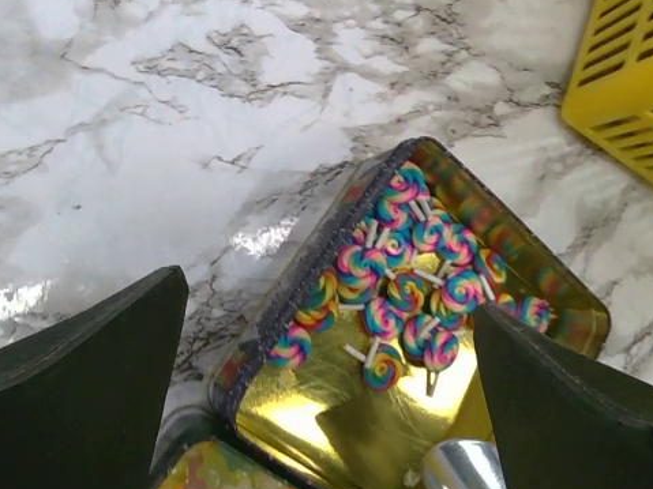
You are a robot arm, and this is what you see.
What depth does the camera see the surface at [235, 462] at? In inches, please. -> Somewhere near 10.4 inches.
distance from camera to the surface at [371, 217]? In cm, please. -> It's roughly 29.5 centimetres from the lens.
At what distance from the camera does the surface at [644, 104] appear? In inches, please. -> About 11.9 inches.
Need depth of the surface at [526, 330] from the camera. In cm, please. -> It's about 11.7 centimetres away.
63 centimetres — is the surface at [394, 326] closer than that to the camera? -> yes
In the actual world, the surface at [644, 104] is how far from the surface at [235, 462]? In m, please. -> Best guess: 0.302 metres.
